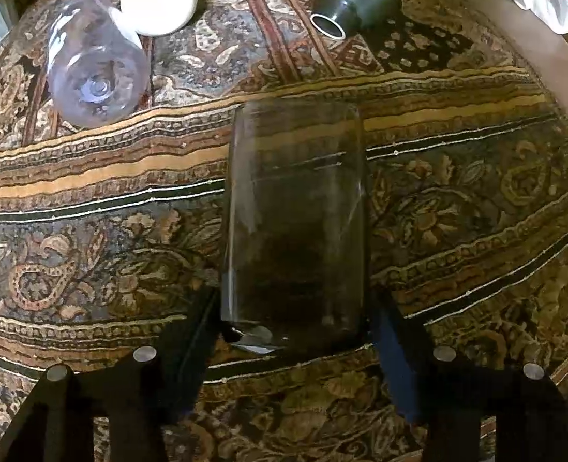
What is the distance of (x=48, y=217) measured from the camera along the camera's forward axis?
171 mm

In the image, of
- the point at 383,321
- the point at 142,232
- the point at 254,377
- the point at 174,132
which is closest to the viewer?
the point at 383,321

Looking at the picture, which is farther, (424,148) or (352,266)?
(424,148)

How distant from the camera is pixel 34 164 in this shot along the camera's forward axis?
0.184 meters

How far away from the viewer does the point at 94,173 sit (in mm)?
180

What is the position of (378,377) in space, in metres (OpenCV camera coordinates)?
(0.048, 0.076, 0.146)

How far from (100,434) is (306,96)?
24.8 cm

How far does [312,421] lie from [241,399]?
0.037 m

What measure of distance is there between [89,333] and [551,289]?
11.50 inches

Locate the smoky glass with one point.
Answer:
(298, 223)

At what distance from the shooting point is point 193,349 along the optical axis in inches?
3.15

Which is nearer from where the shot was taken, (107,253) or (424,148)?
(107,253)

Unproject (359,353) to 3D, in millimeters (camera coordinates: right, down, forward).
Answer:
(38, 63, 150)

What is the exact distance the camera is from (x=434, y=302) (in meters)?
0.157

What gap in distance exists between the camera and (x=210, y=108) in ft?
0.642

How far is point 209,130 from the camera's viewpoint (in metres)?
0.190

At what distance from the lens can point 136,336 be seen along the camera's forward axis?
152mm

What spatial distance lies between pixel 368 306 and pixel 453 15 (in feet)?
1.041
